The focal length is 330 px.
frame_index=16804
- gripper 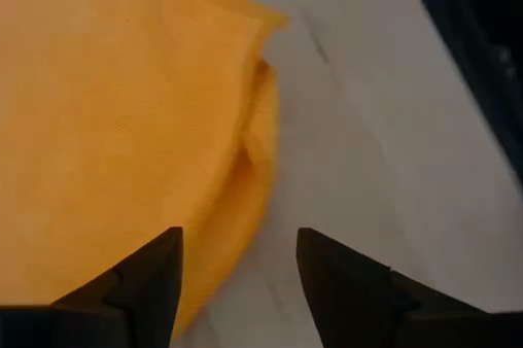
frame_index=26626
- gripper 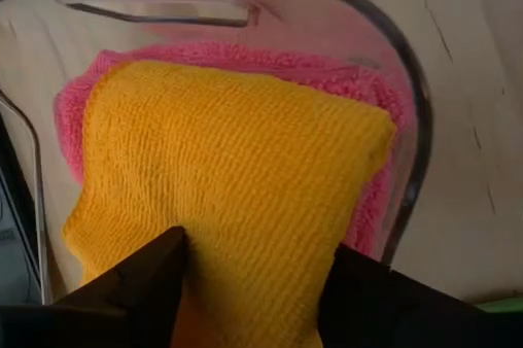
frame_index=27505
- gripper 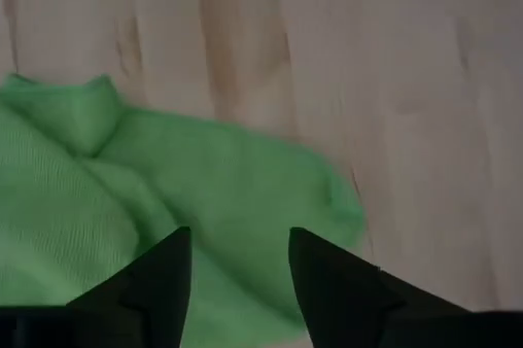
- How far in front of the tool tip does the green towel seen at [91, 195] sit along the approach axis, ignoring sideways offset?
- roughly 7.4 cm
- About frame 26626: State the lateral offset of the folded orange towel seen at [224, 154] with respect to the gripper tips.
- left 0.8 cm
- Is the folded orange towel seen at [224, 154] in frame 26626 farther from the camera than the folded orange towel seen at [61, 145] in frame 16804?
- nope
